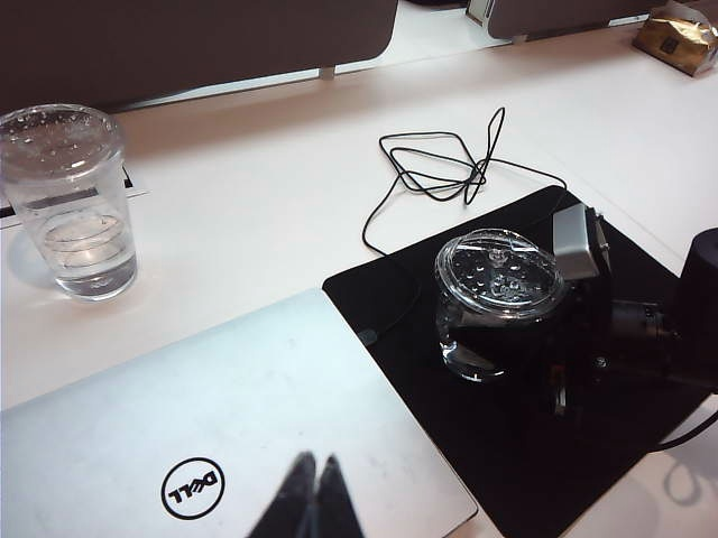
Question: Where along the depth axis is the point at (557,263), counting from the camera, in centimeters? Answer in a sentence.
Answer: The camera sees the point at (557,263) at a depth of 35.2 centimeters.

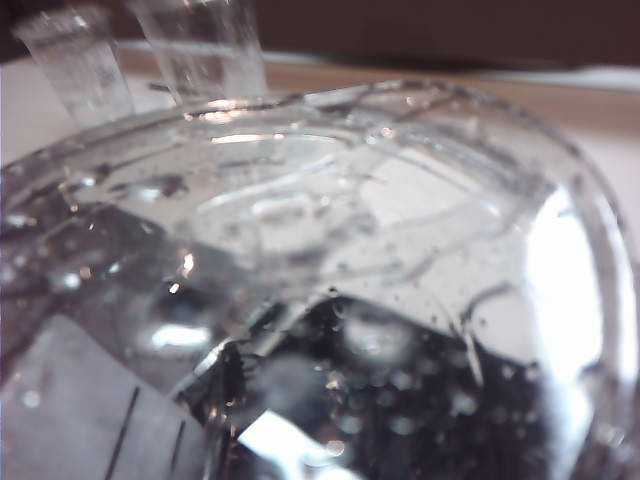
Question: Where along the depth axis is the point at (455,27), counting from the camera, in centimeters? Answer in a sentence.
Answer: The camera sees the point at (455,27) at a depth of 46.4 centimeters.

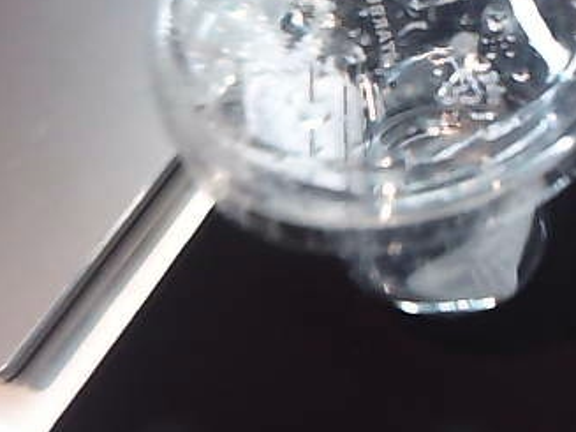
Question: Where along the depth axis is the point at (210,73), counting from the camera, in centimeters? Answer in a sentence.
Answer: The camera sees the point at (210,73) at a depth of 14.4 centimeters.

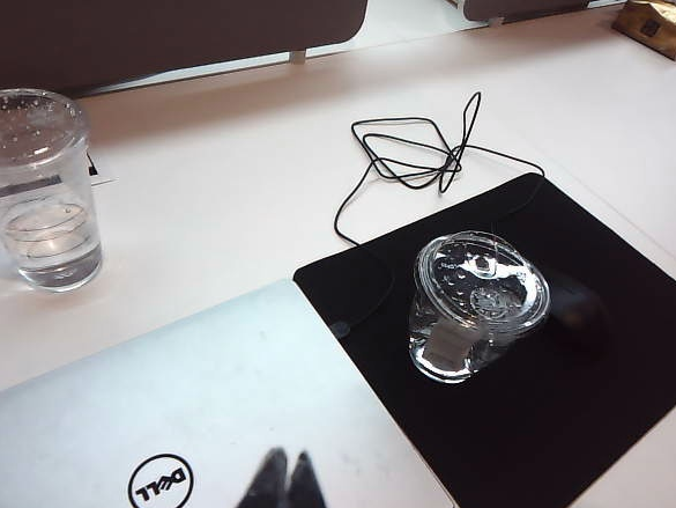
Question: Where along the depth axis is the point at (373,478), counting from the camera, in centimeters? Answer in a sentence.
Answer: The camera sees the point at (373,478) at a depth of 36.6 centimeters.

